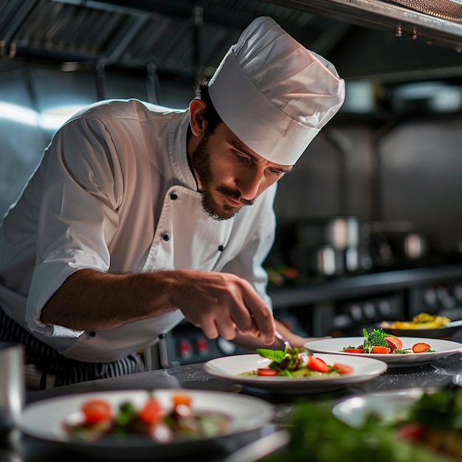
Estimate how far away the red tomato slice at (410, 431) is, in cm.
91.0
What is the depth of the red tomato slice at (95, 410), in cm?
94.6
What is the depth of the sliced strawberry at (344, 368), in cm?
136.0
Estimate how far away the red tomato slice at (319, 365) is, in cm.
133.9
